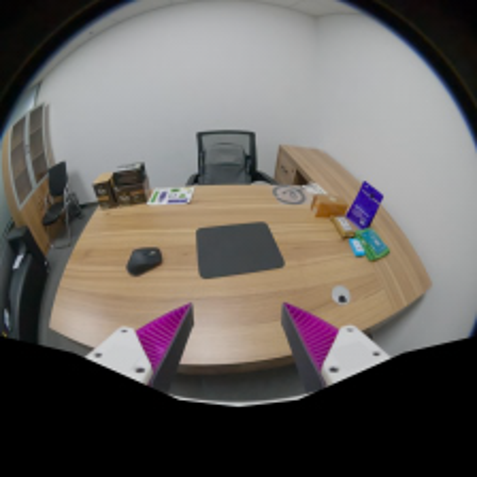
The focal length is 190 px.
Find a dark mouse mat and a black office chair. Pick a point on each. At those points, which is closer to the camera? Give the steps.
Dark mouse mat: at (237, 250), depth ≈ 58.3 cm
Black office chair: at (224, 158), depth ≈ 115.0 cm
Comparison: 58.3 < 115.0
Answer: dark mouse mat
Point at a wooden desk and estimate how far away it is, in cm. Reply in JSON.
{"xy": [214, 299], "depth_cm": 46.0}
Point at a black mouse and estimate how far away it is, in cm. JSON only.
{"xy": [143, 260], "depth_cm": 48.1}
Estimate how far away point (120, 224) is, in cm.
63.3
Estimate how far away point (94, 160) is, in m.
1.528
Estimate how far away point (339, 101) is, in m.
1.089
